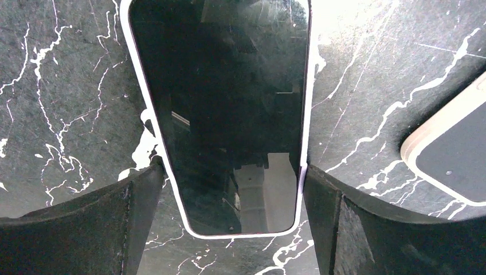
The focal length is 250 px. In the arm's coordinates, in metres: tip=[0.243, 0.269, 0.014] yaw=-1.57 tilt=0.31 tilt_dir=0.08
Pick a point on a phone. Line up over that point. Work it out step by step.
Phone: pixel (218, 50)
Where the gripper would land: (230, 169)
Offset right in the image ~ -0.003 m
Offset up in the image ~ 0.071 m
Image right, in the arm's axes = (cos(yaw), sin(yaw)) = (cos(-1.57), sin(-1.57)) = (0.001, -1.000)
Image up, in the arm's axes = (-sin(yaw), cos(yaw)) = (1.000, 0.001)
Move = offset right * image right + offset up * image up = -0.003 * (0.001, -1.000) + 0.071 * (1.000, 0.001) = (0.071, 0.003) m
Goal = tip + move = (0.243, 0.269) + (0.071, 0.003) = (0.314, 0.272) m
Length of the move = sqrt(0.071**2 + 0.003**2) = 0.071 m
Lined up already (within 0.02 m)? 0.071 >= 0.02, so no
